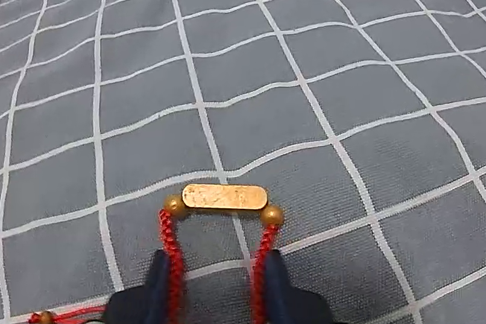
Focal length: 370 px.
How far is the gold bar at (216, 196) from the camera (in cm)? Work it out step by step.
True size ≈ 2.9 cm
Edge pixels: (182, 195), (267, 198)
Size in pixels = √((267 - 182)² + (198 - 195)²) = 85 px
Depth = focal length × true size / size in pixels = 370 × 2.9 / 85 = 12.6 cm
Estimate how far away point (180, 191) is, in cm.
14.2
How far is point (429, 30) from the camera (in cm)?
18.0
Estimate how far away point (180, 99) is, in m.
0.168
